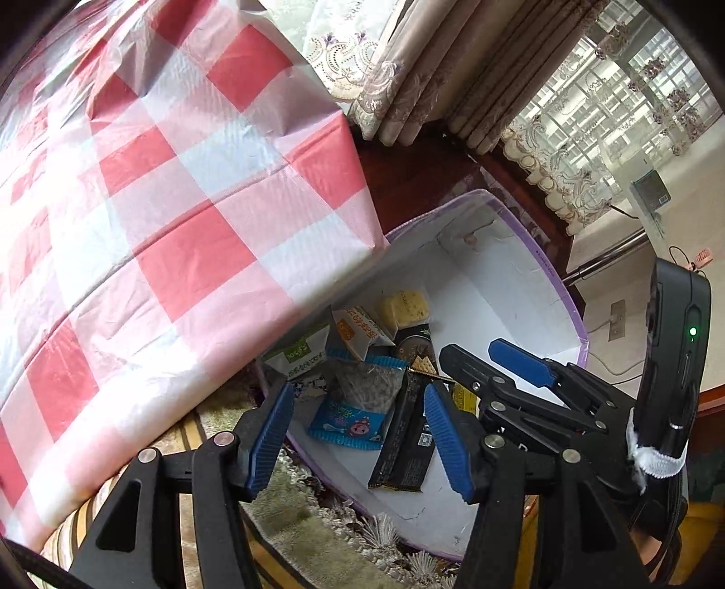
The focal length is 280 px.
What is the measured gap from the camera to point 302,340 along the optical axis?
21.2 cm

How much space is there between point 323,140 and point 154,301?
143mm

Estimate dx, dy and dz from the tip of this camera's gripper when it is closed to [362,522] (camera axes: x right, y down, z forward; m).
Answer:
(0.003, 0.090, 0.003)

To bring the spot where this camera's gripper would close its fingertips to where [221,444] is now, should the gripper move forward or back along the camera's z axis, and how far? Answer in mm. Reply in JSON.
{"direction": "back", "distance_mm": 60}

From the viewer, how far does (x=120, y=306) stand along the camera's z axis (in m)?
0.108

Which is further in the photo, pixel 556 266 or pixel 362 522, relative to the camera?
pixel 556 266

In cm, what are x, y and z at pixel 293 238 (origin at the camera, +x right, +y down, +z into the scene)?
(-3.6, -4.2, 15.1)

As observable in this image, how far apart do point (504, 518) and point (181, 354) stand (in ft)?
0.454

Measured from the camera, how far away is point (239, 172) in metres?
0.152

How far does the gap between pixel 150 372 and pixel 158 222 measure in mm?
86

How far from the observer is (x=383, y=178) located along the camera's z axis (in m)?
1.080

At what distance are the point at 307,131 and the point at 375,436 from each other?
0.265 meters

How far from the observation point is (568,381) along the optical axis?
0.476 feet

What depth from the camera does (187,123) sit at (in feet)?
0.481

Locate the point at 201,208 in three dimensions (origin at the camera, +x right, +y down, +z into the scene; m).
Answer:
(-0.092, -0.062, 0.138)

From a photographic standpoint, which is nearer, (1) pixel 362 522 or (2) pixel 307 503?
(2) pixel 307 503

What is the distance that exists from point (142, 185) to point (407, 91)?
0.973 m

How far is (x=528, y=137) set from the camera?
109.5 centimetres

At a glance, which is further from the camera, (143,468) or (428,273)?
(428,273)

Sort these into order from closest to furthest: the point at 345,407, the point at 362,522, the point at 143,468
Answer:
the point at 143,468, the point at 362,522, the point at 345,407

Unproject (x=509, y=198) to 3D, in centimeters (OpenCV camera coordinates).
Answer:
(94.7, -71.2, 144.9)

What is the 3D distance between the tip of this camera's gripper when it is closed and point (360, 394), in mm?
125

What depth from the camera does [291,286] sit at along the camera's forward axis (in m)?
0.142

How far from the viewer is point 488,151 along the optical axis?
4.157 ft

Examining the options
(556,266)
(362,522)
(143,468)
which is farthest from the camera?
(556,266)

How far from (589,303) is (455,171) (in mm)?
1021

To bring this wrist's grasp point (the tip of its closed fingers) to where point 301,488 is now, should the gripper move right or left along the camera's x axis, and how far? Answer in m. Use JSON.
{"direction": "left", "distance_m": 0.026}
